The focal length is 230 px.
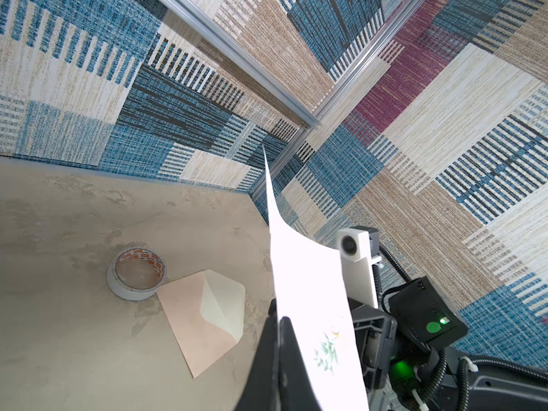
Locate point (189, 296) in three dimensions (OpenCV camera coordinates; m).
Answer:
(-0.171, 0.173, 0.478)

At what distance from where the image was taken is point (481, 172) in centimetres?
58.6

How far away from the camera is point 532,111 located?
0.54 meters

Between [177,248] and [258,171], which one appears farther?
[258,171]

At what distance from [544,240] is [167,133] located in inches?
36.76

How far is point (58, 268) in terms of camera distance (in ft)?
1.19

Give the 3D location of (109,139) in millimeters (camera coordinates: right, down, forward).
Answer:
(-368, -139, 521)

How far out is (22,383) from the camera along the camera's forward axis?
27.1 cm

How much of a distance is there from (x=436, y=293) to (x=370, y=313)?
107mm

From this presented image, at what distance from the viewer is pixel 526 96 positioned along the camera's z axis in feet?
1.78

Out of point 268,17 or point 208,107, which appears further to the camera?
point 208,107

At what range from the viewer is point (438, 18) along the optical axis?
0.65 m

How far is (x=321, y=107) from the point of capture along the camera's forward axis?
83.1 centimetres

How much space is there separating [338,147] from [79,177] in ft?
2.39

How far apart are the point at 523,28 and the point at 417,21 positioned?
0.830 feet

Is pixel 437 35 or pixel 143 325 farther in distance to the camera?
pixel 437 35

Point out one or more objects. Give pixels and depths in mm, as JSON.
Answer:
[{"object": "envelope", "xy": [194, 320], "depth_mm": 452}]

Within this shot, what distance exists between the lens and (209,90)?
0.57 metres
